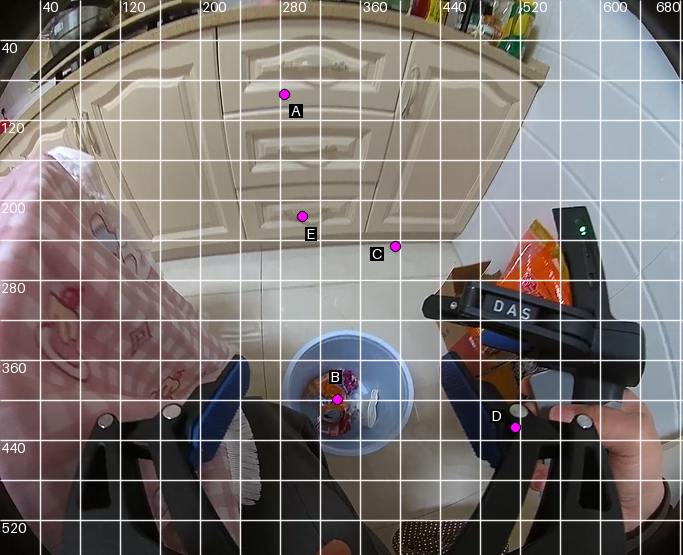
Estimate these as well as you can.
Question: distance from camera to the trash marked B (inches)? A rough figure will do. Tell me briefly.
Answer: 25in from the camera.

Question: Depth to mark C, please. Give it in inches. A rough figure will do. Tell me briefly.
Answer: Close to 40in.

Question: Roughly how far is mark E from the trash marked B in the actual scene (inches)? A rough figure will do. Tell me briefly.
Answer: Close to 22in.

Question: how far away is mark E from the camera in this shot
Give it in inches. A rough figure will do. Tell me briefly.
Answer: Estimated at 31in.

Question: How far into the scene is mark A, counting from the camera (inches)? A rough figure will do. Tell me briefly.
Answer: I'd say 18in.

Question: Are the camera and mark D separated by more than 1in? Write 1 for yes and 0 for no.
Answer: 1

